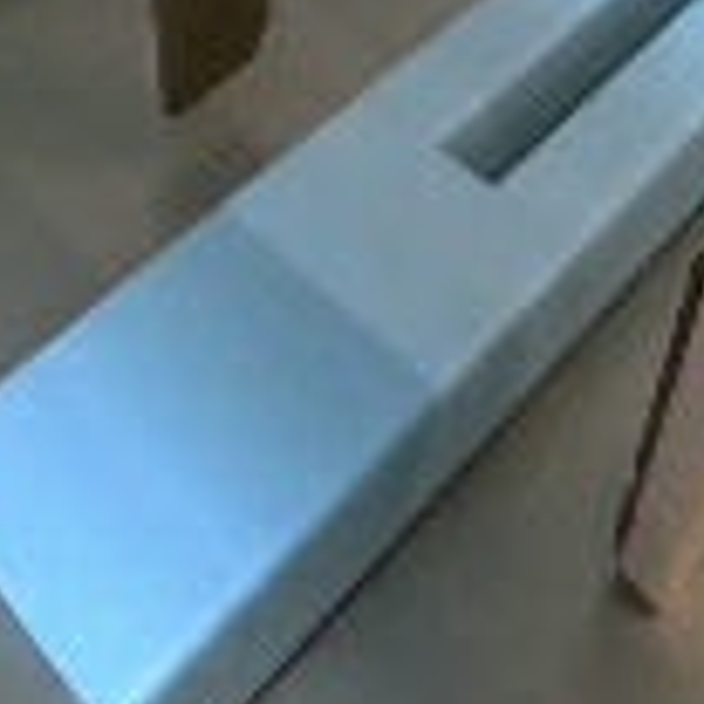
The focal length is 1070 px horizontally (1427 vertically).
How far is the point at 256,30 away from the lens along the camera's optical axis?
7.08 inches

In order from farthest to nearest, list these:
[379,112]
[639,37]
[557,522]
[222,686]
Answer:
1. [639,37]
2. [379,112]
3. [557,522]
4. [222,686]

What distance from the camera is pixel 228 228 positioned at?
0.142 meters

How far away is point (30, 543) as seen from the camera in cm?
11.3

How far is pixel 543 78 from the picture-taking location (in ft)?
0.547

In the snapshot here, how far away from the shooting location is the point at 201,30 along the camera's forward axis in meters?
0.174

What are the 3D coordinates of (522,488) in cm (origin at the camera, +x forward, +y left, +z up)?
(13.8, -2.2, -1.3)

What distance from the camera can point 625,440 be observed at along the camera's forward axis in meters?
0.143

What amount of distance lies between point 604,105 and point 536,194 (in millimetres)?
19

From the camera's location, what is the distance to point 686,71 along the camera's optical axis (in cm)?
16.2

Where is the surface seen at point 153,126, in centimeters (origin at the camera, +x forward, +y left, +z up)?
(18.1, 3.3, 2.8)

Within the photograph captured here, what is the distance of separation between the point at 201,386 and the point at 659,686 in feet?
0.195

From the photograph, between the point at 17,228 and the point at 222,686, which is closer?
the point at 222,686

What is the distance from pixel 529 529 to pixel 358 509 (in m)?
0.026

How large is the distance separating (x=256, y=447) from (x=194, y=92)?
6.4 centimetres

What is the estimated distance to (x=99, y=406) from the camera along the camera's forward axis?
124 millimetres

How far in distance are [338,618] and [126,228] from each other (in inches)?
2.51

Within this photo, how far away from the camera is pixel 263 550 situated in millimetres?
113

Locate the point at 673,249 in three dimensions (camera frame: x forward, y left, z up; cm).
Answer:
(16.4, -4.9, 1.1)

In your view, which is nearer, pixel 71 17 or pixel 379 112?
pixel 379 112

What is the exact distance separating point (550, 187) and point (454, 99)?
2.0 centimetres

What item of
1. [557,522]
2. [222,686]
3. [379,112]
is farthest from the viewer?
[379,112]
